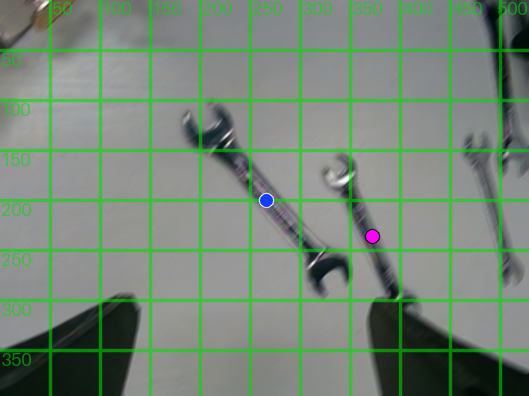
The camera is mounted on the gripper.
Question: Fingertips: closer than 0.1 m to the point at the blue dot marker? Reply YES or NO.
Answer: NO

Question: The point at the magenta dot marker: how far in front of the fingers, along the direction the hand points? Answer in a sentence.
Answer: Counting only the direction the gripper points, the point at the magenta dot marker is ahead of the jaw tips by 0.163 m.

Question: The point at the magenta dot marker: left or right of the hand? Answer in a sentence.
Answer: To bring the tool in line with the point at the magenta dot marker, nudge it right.

